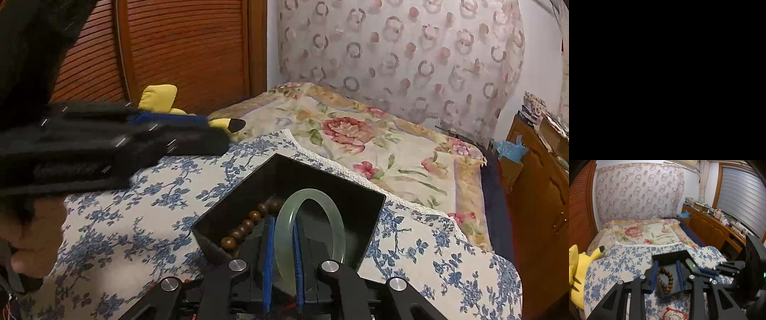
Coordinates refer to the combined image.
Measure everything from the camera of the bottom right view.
Checking the surface at (674, 226) against the bed at (618, 270), the one with less depth is the bed at (618, 270).
As the crow flies, the surface at (675, 188) to the bed at (618, 270) is 82.9 inches.
For the surface at (632, 284) versus the surface at (720, 235), the deeper object is the surface at (720, 235).
The z-distance from the camera to the surface at (708, 259) is 12.8 inches.
The camera's distance to the surface at (687, 275) comes out to 3.4 inches.
Looking through the camera, the surface at (675, 188) is about 62.8 inches away.
